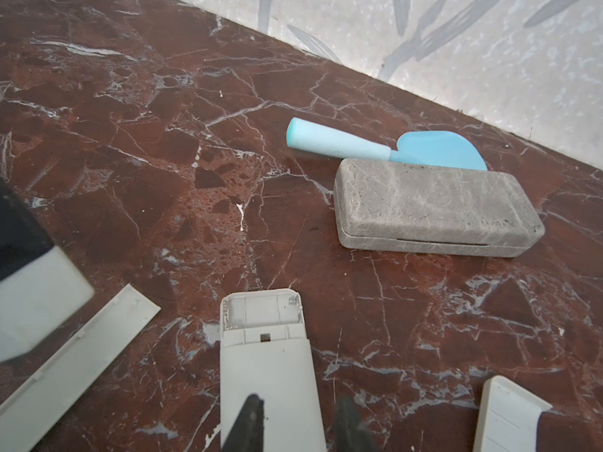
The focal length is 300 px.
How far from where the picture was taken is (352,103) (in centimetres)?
37.2

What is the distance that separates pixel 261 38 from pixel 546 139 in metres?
0.407

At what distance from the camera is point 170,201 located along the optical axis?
247 mm

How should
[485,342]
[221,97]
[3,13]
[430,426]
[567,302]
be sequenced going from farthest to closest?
[3,13], [221,97], [567,302], [485,342], [430,426]

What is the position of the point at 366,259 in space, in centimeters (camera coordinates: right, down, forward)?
(5.2, 2.6, 24.2)

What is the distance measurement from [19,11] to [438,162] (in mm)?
547

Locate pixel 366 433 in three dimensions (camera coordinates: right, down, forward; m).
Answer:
(0.016, 0.047, 0.072)

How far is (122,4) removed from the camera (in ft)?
1.445

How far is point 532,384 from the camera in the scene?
0.203 meters

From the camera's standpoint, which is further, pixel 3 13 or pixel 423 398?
pixel 3 13

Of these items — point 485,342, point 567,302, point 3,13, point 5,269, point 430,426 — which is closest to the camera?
point 5,269

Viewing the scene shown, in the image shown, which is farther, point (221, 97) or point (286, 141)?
point (221, 97)

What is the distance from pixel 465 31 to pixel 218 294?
40.8 centimetres

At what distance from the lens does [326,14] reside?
436 mm

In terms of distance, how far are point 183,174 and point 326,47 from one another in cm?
31.9

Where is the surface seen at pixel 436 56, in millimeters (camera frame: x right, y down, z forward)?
(177, -208, 408)

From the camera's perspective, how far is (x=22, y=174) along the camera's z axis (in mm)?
242

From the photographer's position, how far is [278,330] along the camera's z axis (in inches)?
7.21

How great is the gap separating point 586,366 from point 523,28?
1.103 feet

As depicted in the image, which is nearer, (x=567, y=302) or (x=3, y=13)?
(x=567, y=302)

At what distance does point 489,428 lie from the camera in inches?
6.91

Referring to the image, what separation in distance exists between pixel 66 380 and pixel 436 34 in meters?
0.489

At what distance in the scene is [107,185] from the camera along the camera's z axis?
248 millimetres
